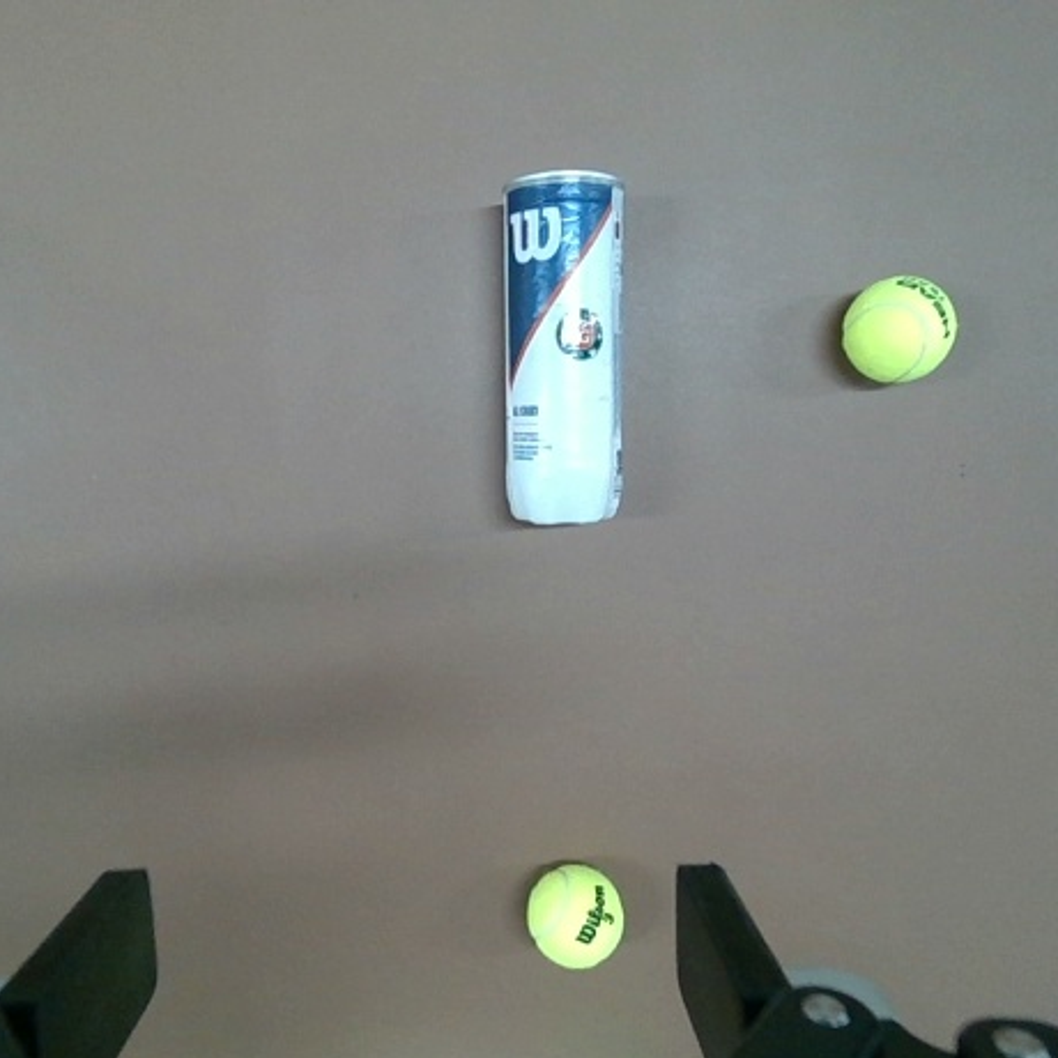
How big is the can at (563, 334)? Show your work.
True size ≈ 20.9 cm
Opposite edges: (563, 171), (563, 523)
Apparent size = 523 − 171 = 352 px
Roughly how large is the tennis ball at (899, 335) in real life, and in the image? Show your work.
True size ≈ 6.5 cm
Opposite edges: (899, 277), (899, 382)
Apparent size = 382 − 277 = 105 px
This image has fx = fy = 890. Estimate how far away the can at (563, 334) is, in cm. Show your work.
Depth = focal length × true size / apparent size = 890 × 20.9 / 352 = 52.8 cm
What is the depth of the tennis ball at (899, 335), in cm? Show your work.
Depth = focal length × true size / apparent size = 890 × 6.5 / 105 = 55.1 cm
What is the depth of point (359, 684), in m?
0.64
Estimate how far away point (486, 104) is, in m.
0.58
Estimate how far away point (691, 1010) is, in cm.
14.2
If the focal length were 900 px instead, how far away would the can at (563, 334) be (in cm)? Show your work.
Depth = focal length × true size / apparent size = 900 × 20.9 / 352 = 53.4 cm
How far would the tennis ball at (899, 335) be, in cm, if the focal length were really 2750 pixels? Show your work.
Depth = focal length × true size / apparent size = 2750 × 6.5 / 105 = 170.2 cm
